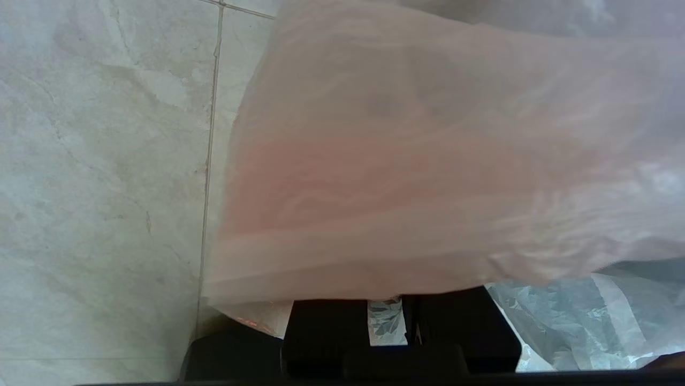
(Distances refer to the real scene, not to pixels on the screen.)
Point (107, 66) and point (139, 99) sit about 4 cm from each other.
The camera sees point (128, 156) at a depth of 39 cm.
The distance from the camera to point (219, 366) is 50 cm.
